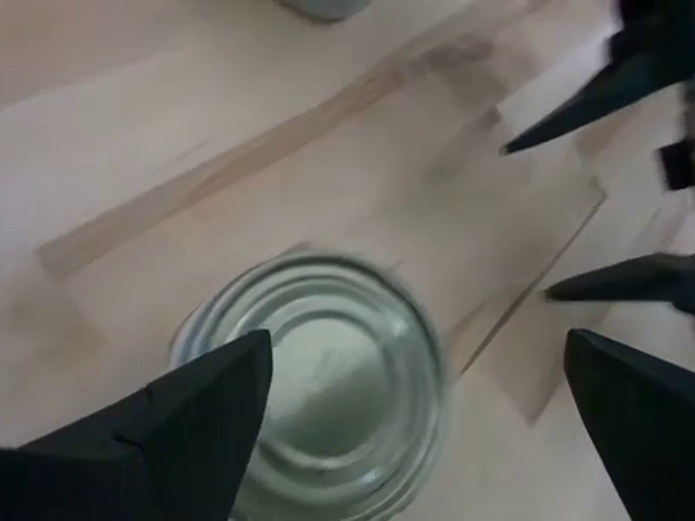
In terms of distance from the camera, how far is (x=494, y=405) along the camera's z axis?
0.206m

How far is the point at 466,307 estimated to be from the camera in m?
0.214

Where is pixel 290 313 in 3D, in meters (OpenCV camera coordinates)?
(-0.016, 0.015, 0.132)

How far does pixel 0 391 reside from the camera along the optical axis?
0.447ft

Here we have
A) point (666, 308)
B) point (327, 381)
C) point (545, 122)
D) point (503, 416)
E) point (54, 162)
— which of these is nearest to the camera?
point (327, 381)

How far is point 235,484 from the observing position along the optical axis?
88mm

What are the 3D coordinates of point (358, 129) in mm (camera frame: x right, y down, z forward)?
(5, -59, 214)

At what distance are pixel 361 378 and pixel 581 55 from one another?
0.969 feet

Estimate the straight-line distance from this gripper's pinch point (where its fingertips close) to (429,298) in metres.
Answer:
0.099

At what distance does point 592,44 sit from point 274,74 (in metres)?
0.252

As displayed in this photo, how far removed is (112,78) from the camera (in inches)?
6.78

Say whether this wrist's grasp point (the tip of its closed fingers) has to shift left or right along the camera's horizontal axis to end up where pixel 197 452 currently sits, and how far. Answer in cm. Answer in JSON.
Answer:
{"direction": "left", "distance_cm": 4.1}

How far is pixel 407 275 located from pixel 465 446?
0.251 ft

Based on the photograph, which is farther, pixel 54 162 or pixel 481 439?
pixel 481 439

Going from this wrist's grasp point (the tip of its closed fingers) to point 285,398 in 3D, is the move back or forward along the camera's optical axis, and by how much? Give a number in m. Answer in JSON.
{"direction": "forward", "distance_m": 0.018}

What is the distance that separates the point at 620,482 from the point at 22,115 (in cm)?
19.3

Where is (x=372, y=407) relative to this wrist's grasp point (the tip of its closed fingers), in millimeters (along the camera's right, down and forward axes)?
(-10, 22, 27)

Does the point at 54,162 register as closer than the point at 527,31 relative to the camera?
Yes

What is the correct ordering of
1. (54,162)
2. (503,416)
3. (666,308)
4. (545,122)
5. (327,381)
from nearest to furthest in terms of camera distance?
(327,381) → (54,162) → (545,122) → (503,416) → (666,308)

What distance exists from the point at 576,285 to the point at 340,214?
0.104m

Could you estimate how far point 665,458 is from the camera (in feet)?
0.237

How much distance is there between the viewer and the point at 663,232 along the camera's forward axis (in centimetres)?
30.0

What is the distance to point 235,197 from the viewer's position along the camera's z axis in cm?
18.0

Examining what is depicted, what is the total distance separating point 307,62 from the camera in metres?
0.211

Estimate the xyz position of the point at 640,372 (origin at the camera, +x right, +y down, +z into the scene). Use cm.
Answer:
(5.1, 2.0, 7.8)

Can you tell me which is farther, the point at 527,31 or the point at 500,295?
the point at 527,31

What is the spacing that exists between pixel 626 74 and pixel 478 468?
6.61 inches
